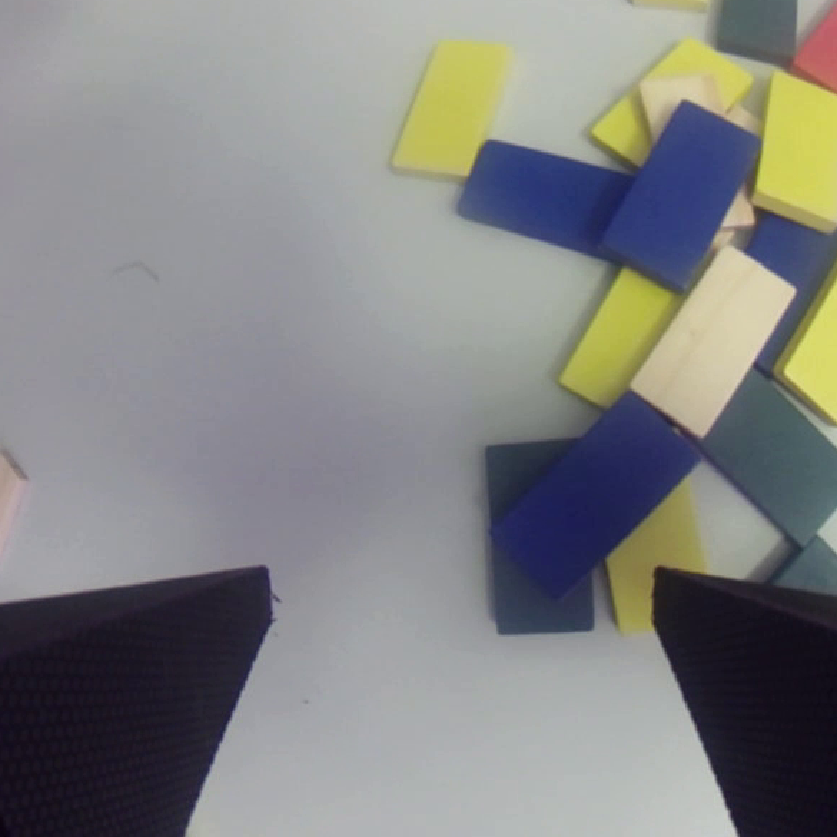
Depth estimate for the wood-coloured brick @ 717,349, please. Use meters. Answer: 0.129
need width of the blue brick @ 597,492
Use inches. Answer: 0.8
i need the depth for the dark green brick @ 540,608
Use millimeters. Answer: 137
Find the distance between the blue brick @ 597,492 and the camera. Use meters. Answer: 0.131
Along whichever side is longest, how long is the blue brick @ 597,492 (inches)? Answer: 1.7
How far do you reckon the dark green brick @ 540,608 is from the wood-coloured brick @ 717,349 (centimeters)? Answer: 6.7
